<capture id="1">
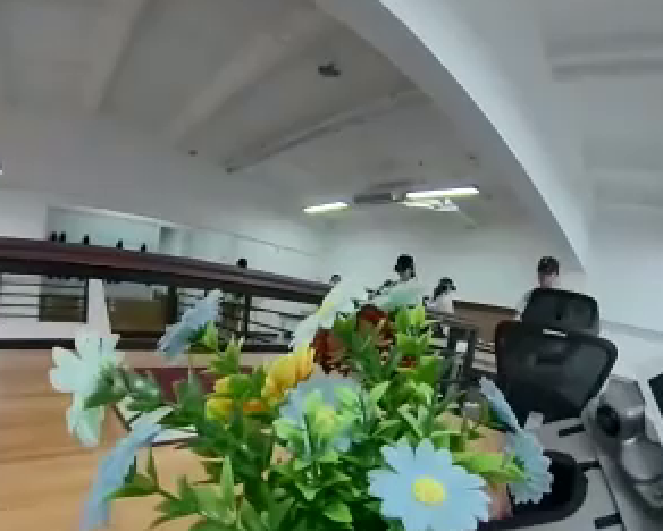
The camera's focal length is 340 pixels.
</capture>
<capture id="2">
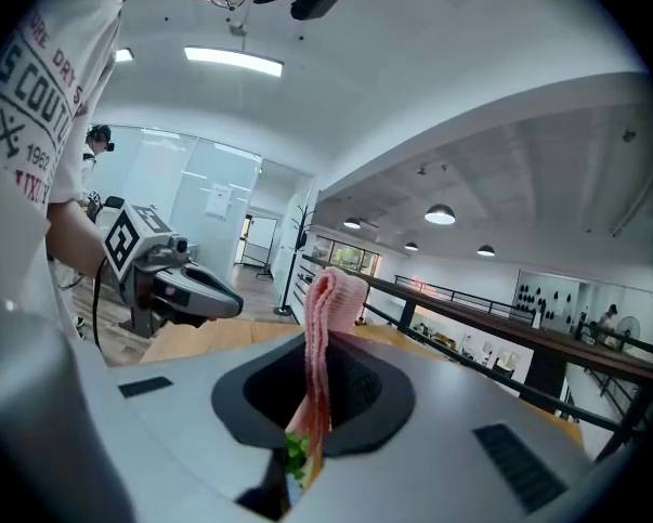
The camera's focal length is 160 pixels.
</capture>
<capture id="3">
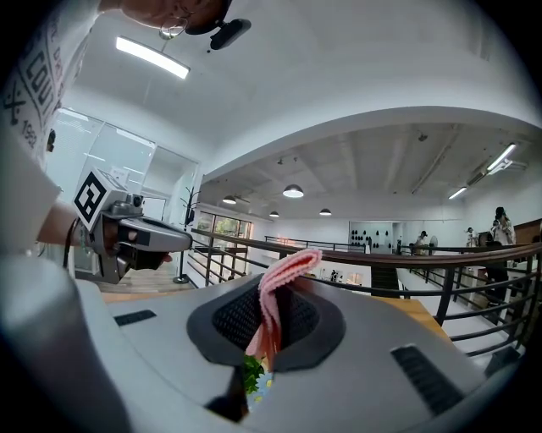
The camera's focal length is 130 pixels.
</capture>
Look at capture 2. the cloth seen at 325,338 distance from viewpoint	0.3 ft.
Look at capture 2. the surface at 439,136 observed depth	2.9 ft.
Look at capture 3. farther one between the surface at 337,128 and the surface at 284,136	The surface at 284,136.
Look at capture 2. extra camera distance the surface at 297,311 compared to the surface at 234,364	8.1 ft.
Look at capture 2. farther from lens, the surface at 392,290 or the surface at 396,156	The surface at 396,156.
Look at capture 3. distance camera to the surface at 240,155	5.7 ft.
